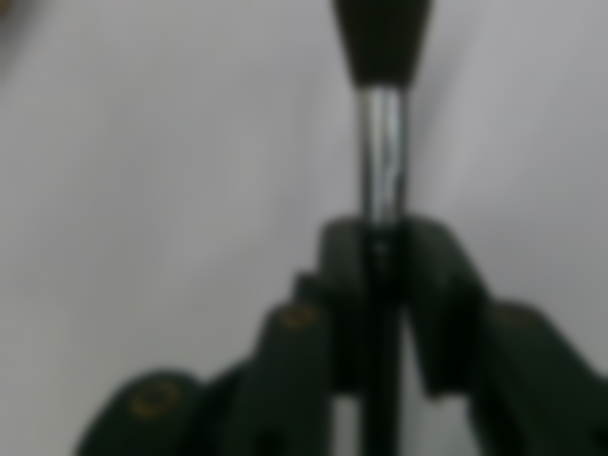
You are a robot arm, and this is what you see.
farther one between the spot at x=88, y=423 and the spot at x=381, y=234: The spot at x=88, y=423.
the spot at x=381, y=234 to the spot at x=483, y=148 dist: 6.8 cm.
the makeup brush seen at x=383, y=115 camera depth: 8.3 cm.
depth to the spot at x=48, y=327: 15.1 cm.
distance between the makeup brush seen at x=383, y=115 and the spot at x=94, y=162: 11.6 cm.
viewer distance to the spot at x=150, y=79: 15.3 cm.
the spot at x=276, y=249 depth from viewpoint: 14.0 cm.
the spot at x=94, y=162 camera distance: 15.4 cm.
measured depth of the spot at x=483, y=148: 13.1 cm.
